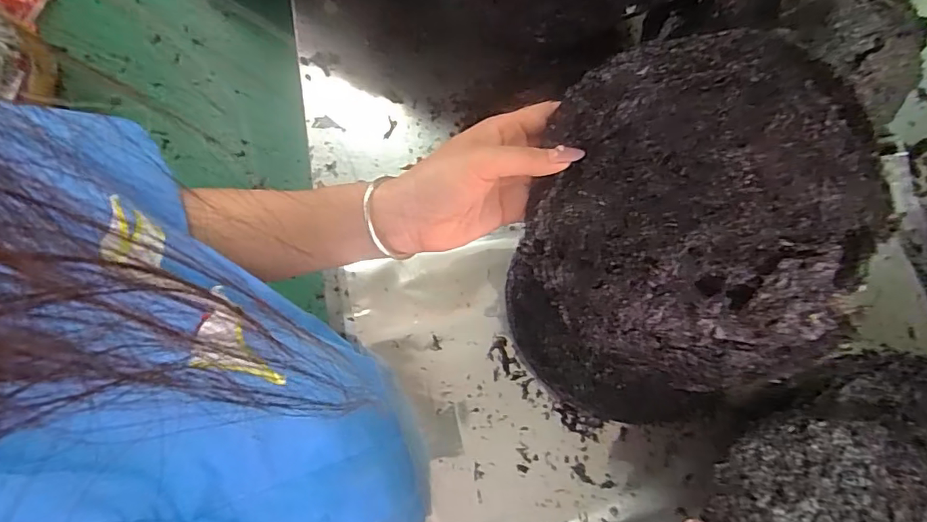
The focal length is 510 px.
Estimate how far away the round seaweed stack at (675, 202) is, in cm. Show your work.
Opposite edges: (695, 34), (695, 413)
Real size: about 24.3 cm
Apparent size = 413 - 34 = 379 px
Distance = focal length * real size / apparent size = 510 * 24.3 / 379 = 32.7 cm
